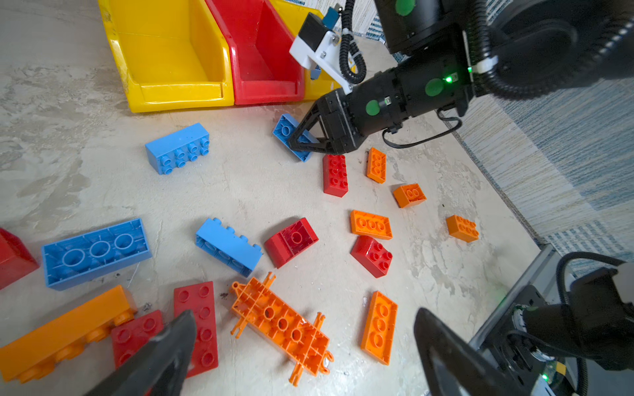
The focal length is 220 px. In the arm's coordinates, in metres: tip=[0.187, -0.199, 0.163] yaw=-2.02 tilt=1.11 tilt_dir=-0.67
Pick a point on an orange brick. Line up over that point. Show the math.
Orange brick: at (56, 343)
Where the gripper would land: (244, 336)
Error right in the picture ≈ -0.123 m
Error up in the picture ≈ -0.007 m
Picture right, in the arm's axes = (cos(yaw), sin(yaw)) = (cos(-2.02), sin(-2.02)) = (-0.434, -0.901)
Picture up, in the arm's axes = (-sin(yaw), cos(yaw)) = (0.901, -0.434)
Move = error right × picture right + error up × picture up = -0.123 × (-0.434, -0.901) + (-0.007) × (0.901, -0.434) = (0.047, 0.114) m
New position = tip + move = (0.187, -0.199) + (0.047, 0.114) = (0.234, -0.085) m
Distance to move = √(0.047² + 0.114²) = 0.123 m
Lined up before moving (within 0.02 m)? 0.123 ≥ 0.02, so no
